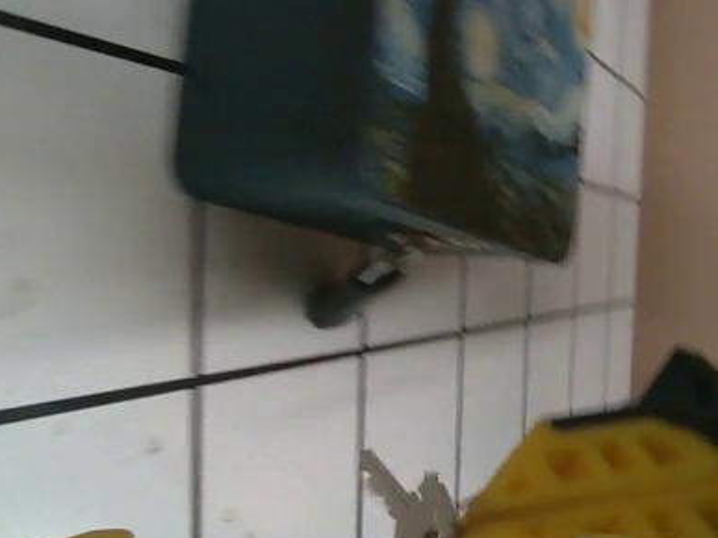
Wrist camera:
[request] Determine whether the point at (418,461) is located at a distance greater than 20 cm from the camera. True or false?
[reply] True.
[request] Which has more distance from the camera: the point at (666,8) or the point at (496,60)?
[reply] It would be the point at (666,8).
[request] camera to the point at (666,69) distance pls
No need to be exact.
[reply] Estimated at 77 cm.
